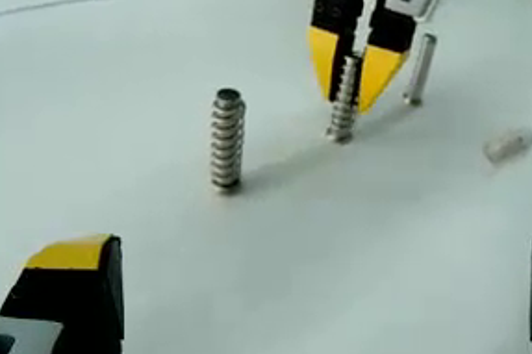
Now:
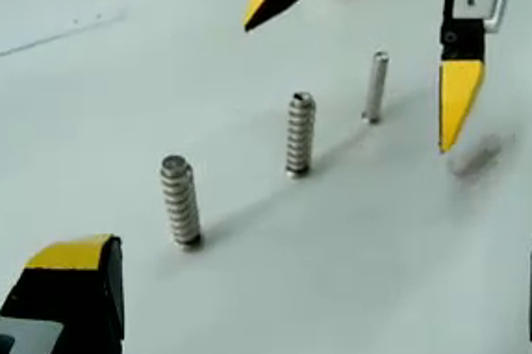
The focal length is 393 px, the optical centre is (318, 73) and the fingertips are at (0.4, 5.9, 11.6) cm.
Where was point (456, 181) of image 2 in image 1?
[488, 166]
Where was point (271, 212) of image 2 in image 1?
[307, 172]
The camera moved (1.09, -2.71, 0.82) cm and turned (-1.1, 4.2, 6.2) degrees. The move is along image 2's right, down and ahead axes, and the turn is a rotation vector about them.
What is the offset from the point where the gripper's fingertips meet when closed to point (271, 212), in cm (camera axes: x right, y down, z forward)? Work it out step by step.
Match in image 1: (307, 172)
Lens distortion: too large to triangulate
Depth: about 21.8 cm
Right of the camera: about -2.7 cm
Down from the camera: about 8.1 cm
From the fingertips = (right, down, depth) - fingertips = (-2.7, 8.1, 21.8) - (0.4, 5.9, 11.6) = (-3.1, 2.2, 10.2) cm
Would closing now pinch that exact spot? no
